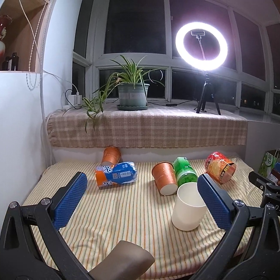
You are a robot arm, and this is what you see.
[INFO] depth of the red snack tub seen at (x=219, y=168): 36 cm.
[INFO] depth of the blue-and-orange packet seen at (x=117, y=176): 36 cm.
[INFO] depth of the cream cup seen at (x=188, y=209): 20 cm.
[INFO] depth of the orange paper cup seen at (x=165, y=178): 34 cm.
[INFO] depth of the spot at pixel (x=40, y=187): 33 cm.
[INFO] depth of the striped bedcover seen at (x=119, y=215): 28 cm.
[INFO] deeper of the spot at pixel (x=137, y=214) and the spot at pixel (x=159, y=186): The spot at pixel (x=159, y=186).
[INFO] depth to the green bottle seen at (x=185, y=172): 35 cm.
